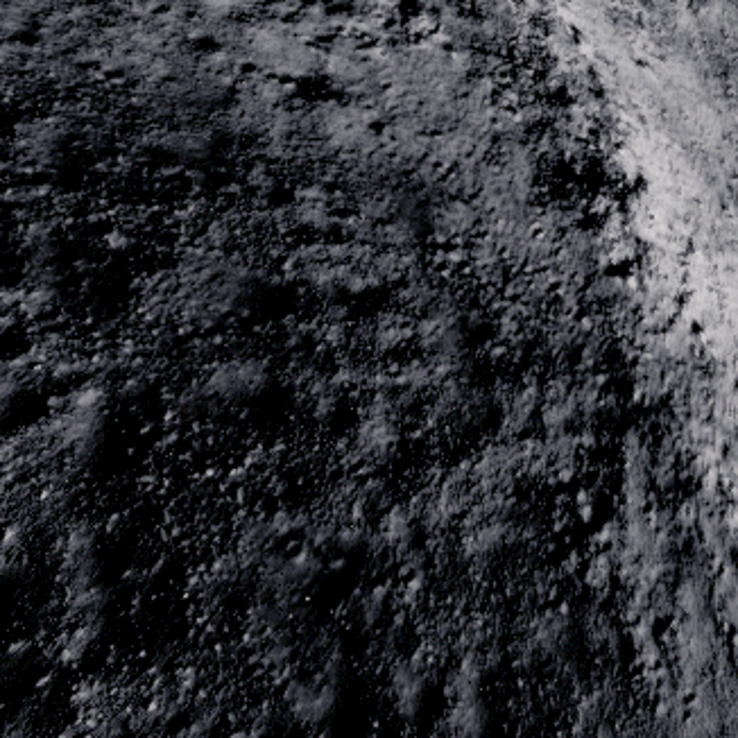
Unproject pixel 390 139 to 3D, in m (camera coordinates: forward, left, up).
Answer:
(15.14, -0.47, 4.45)

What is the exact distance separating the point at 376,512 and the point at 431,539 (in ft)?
3.03

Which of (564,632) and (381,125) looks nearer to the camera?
(564,632)

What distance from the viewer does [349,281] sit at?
12.1 m

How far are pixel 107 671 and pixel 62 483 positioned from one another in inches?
82.2

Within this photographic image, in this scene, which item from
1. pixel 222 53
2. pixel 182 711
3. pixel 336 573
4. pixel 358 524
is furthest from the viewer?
pixel 222 53

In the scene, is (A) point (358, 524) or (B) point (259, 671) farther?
(A) point (358, 524)

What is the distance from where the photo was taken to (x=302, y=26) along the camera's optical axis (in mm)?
15420

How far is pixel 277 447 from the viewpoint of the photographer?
31.3 ft

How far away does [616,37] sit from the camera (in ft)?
113

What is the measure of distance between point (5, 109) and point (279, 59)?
5636mm

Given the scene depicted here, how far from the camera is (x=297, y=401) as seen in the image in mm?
10150

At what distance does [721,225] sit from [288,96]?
22.7 m

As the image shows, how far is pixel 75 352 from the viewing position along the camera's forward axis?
8.83 m

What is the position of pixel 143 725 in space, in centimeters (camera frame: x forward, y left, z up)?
(682, 221, -352)

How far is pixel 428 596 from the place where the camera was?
9.44m

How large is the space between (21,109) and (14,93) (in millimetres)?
273

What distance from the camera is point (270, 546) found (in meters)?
8.66

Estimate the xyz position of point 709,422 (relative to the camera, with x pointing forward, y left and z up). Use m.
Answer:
(17.40, -8.38, -1.37)

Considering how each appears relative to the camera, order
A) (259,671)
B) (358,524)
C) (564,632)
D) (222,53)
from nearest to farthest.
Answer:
(259,671) < (358,524) < (564,632) < (222,53)

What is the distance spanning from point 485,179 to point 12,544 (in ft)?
41.9

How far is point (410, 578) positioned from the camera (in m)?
9.46

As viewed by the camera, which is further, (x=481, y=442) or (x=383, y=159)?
(x=383, y=159)
